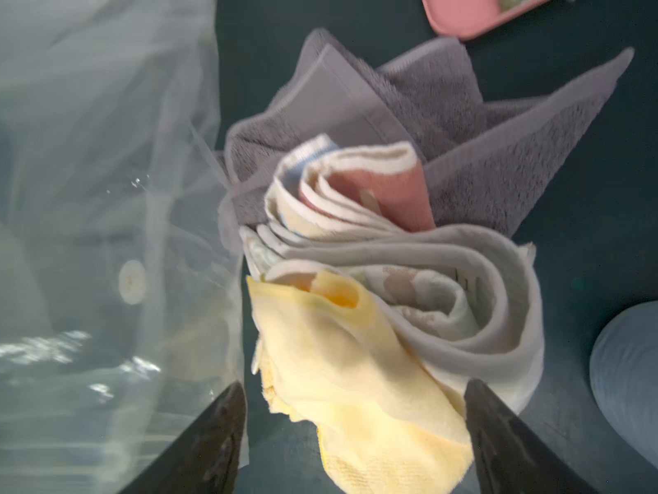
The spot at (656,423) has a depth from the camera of 13.6 cm.
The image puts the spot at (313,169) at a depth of 15.5 cm.
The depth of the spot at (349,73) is 23.4 cm.
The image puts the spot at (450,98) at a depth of 22.2 cm.
